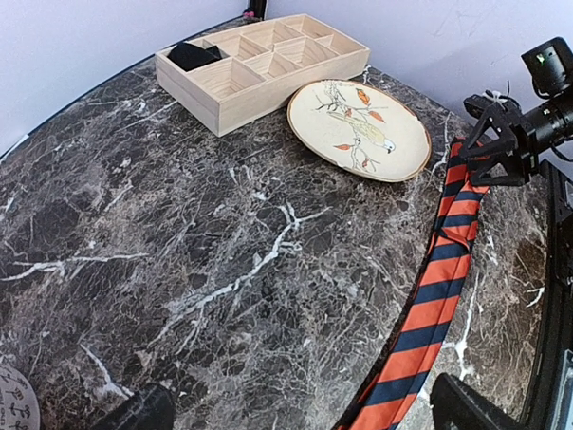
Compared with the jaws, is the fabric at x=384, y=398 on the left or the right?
right
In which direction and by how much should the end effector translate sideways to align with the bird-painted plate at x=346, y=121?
right: 6.6 cm
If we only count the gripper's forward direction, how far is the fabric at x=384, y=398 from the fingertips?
10.8 cm
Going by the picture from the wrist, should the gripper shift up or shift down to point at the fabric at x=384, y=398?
down
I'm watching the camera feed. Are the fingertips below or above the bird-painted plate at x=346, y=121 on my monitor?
below
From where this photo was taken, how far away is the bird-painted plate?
42.7 cm
